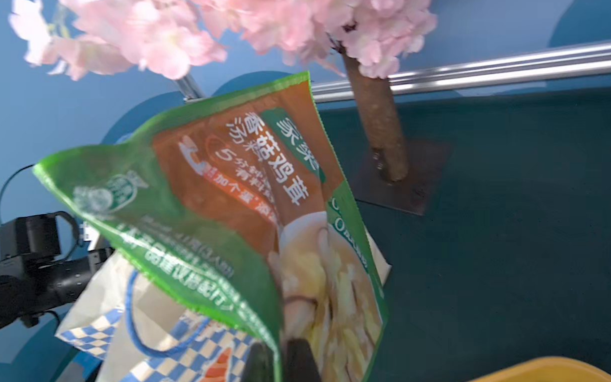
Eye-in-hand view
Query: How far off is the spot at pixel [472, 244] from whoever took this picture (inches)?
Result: 19.2 in
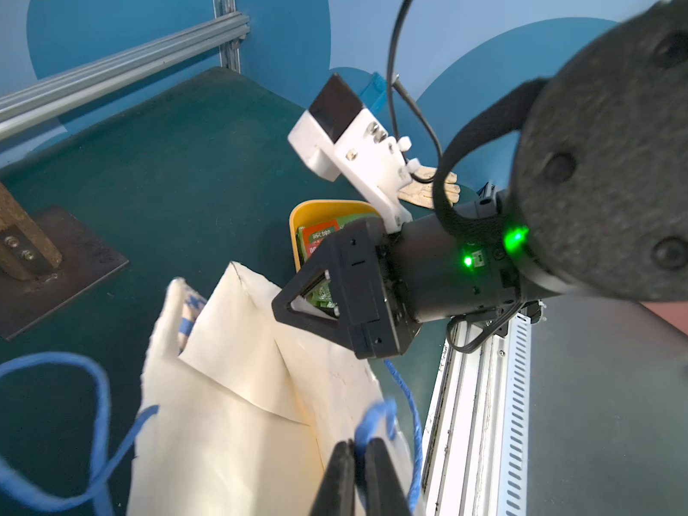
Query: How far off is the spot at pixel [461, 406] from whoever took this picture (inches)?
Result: 14.6 in
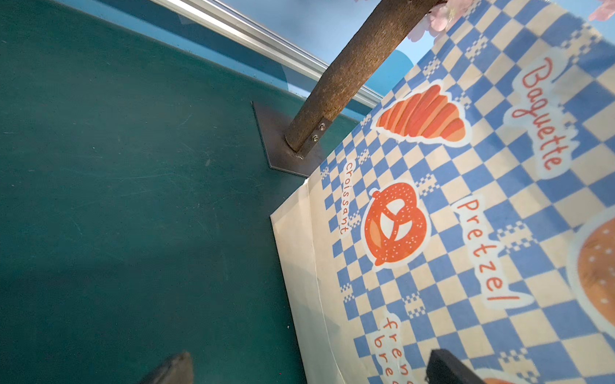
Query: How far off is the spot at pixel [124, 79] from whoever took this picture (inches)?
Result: 11.6 in
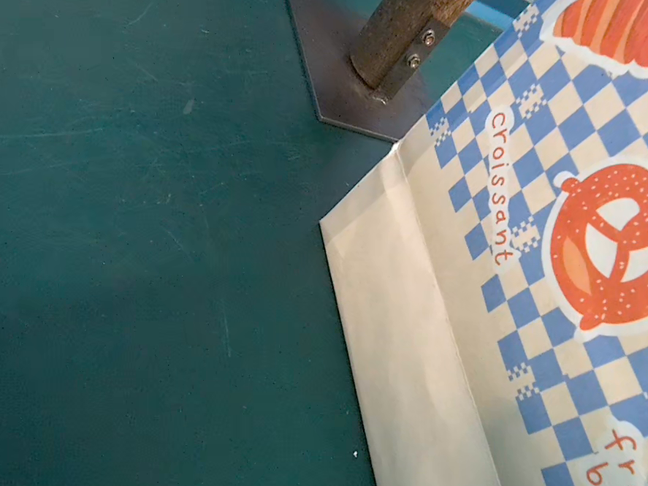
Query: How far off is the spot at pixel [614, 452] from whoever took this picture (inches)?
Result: 5.6 in
